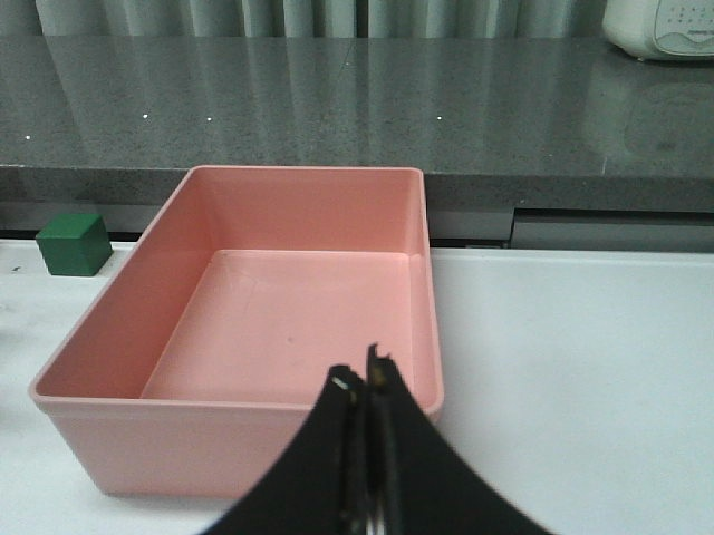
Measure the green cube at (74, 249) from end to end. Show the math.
Physical size ~ 6.5 cm
Endpoints: (74, 214), (74, 274)
Size in pixels = 274 - 214 = 60 px
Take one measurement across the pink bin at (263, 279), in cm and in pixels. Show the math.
Physical size ~ 23.7 cm
Endpoints: (73, 331), (436, 331)
Size in pixels = 436 - 73 = 363 px
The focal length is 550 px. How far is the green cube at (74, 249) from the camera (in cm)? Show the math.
Distance from the camera = focal length * physical size / size in pixels = 550 * 6.5 / 60 = 59.6 cm
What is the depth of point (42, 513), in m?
0.366
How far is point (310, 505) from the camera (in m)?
0.067
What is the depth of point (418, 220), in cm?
50.1
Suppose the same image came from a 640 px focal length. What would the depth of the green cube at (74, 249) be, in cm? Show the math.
Distance from the camera = focal length * physical size / size in pixels = 640 * 6.5 / 60 = 69.3 cm
